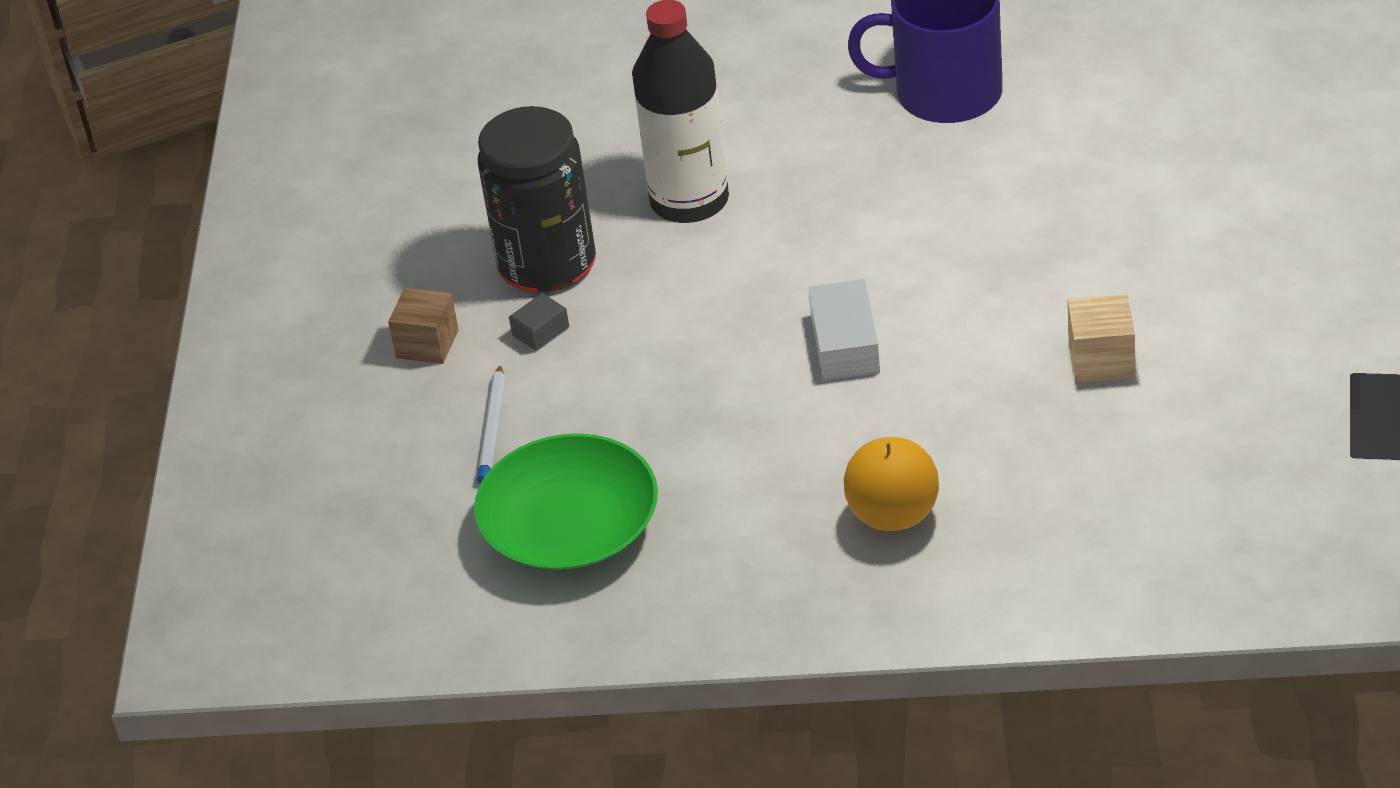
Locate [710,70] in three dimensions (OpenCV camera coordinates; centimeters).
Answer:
(0.8, -24.6, 245.1)

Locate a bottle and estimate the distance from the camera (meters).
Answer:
(679, 119), 2.454 meters

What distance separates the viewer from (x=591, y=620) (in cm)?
223.8

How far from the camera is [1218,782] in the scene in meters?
3.237

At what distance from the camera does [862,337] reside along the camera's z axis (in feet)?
7.786

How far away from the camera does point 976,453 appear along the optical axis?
2319mm

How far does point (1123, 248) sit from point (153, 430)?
5.289 ft

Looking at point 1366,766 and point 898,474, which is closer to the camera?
point 898,474

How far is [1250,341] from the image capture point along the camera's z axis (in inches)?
93.48

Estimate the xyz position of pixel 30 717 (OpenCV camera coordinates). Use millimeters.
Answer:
(-716, 346, 3447)

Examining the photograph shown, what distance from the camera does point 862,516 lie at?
2249mm

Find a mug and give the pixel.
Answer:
(939, 56)

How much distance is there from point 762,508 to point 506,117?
373 mm

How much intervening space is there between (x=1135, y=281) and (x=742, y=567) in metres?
0.401

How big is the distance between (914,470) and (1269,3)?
25.51 inches

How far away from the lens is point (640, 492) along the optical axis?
2.302 m

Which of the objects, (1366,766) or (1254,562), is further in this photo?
(1366,766)

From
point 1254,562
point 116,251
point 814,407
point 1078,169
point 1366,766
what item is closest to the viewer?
point 1254,562

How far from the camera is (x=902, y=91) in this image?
8.504ft
